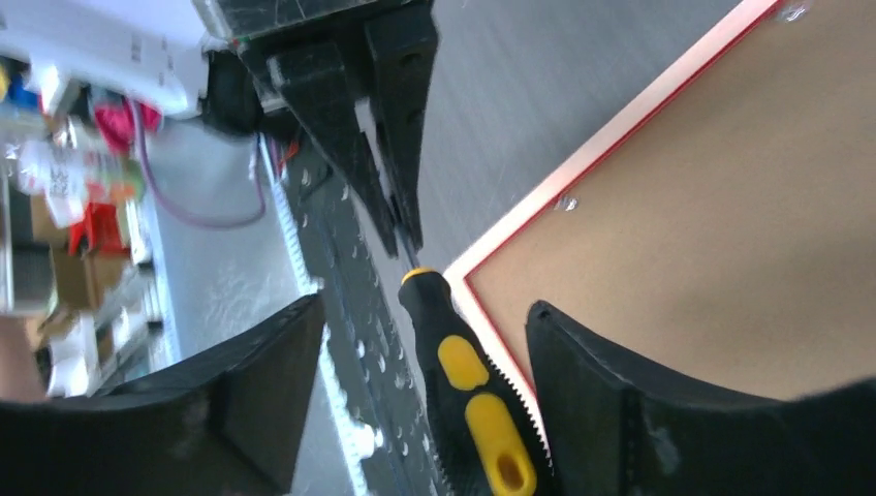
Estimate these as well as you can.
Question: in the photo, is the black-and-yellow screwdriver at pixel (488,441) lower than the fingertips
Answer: yes

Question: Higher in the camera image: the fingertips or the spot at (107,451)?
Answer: the fingertips

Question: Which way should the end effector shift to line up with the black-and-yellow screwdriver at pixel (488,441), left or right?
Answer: right

